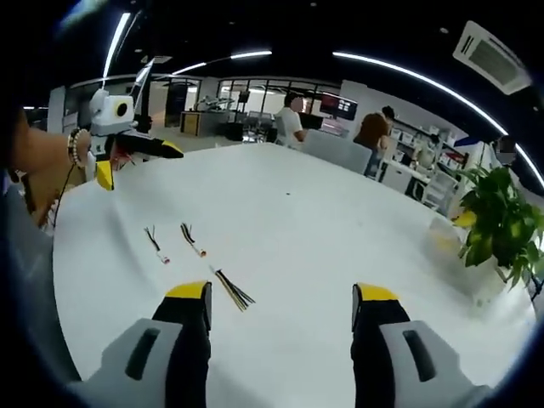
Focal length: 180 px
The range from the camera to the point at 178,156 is 269 millimetres.
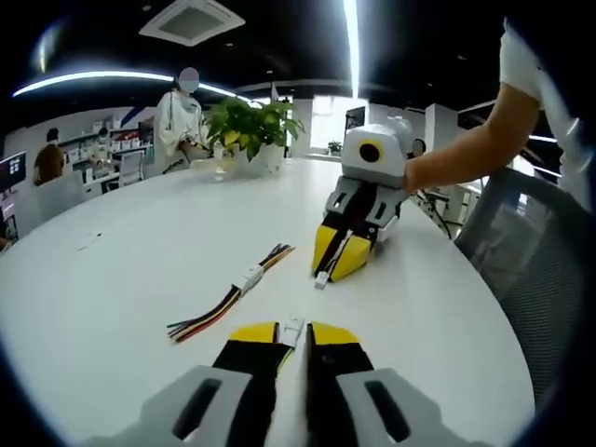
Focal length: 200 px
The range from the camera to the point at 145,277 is 153 millimetres.
